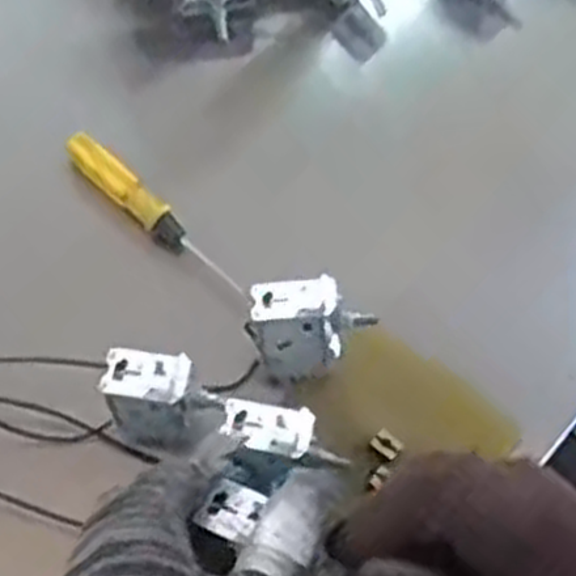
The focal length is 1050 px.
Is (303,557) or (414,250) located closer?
(303,557)

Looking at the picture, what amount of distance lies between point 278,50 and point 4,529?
1.080 feet

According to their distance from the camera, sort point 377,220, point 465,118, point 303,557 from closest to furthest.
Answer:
1. point 303,557
2. point 465,118
3. point 377,220

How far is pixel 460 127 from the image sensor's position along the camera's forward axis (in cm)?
69.9

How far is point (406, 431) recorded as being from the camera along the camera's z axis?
52.6 cm

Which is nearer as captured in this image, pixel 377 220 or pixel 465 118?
pixel 465 118

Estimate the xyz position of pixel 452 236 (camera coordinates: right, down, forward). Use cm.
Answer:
(11.7, -3.7, 75.3)

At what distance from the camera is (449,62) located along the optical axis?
66.5cm

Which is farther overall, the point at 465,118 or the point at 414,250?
the point at 414,250

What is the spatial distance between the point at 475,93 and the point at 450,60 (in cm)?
2.8

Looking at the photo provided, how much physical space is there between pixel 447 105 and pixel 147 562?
16.75 inches

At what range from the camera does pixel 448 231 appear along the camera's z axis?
752 mm

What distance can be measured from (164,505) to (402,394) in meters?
0.179

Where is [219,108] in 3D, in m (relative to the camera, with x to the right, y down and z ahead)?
(-0.045, -0.116, 0.676)

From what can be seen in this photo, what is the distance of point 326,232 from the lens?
755mm

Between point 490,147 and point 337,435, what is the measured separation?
0.267m

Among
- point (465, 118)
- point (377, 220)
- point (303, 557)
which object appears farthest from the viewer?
point (377, 220)

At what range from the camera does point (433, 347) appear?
80.8cm

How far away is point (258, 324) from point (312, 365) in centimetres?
3.4

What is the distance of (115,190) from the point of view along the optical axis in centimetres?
53.4

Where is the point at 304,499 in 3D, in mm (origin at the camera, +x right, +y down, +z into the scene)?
(6, 80, 395)

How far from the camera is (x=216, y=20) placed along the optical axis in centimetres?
57.9

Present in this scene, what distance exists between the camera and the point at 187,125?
26.75 inches
